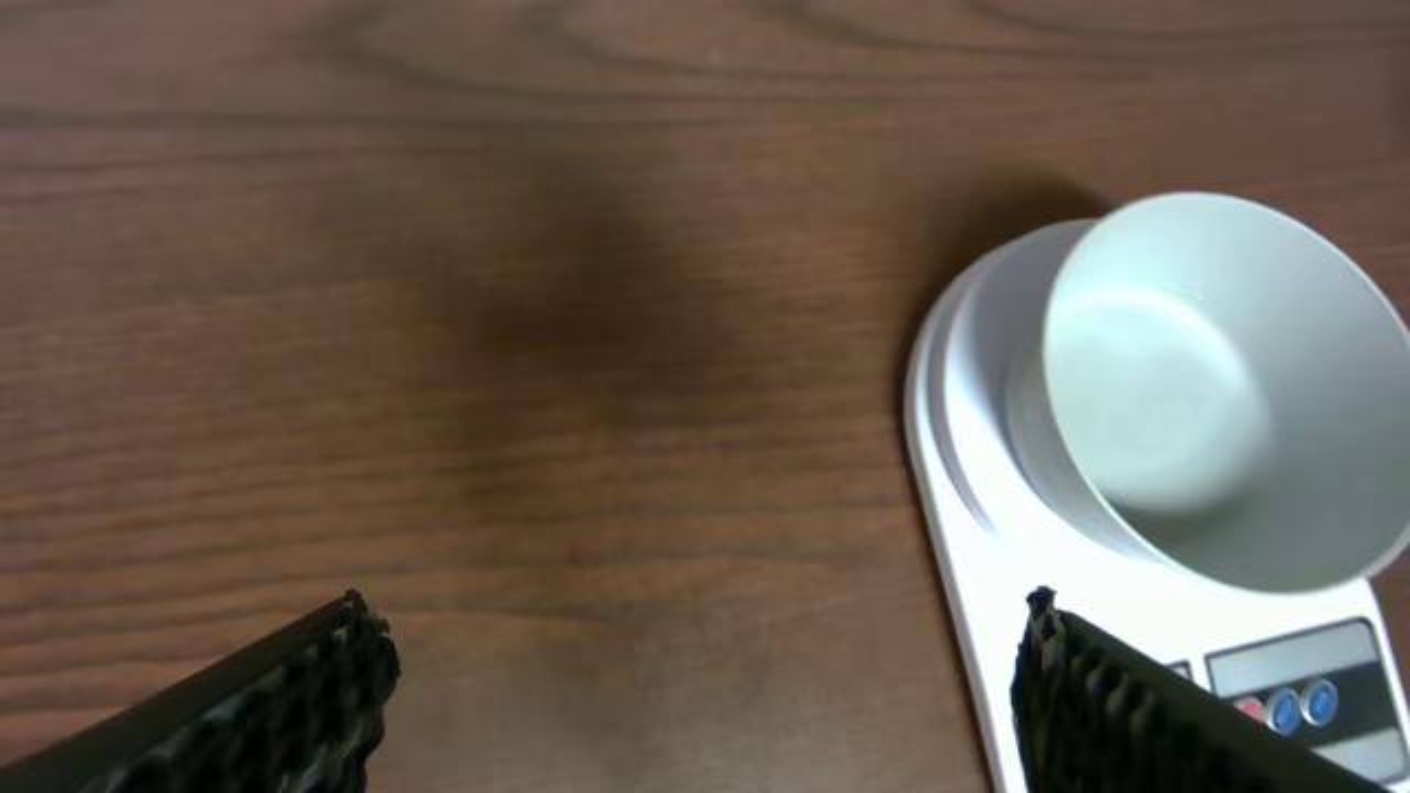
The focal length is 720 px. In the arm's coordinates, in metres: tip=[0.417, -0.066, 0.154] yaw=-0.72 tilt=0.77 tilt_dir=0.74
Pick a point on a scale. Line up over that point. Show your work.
Scale: pixel (1289, 657)
Going straight down, the gripper lands at: (656, 634)
Offset right in the image ≈ 0.221 m
Offset up in the image ≈ -0.007 m
Image right, in the arm's axes = (cos(yaw), sin(yaw)) = (cos(-0.72), sin(-0.72)) = (0.752, -0.659)
Image up, in the arm's axes = (-sin(yaw), cos(yaw)) = (0.659, 0.752)
Move = offset right * image right + offset up * image up = 0.221 * (0.752, -0.659) + (-0.007) * (0.659, 0.752) = (0.162, -0.151) m
Target = tip + move = (0.417, -0.066) + (0.162, -0.151) = (0.579, -0.217) m
Distance to move = sqrt(0.162^2 + (-0.151)^2) = 0.221 m
Lined up to begin with (within 0.02 m)? 0.221 >= 0.02, so no
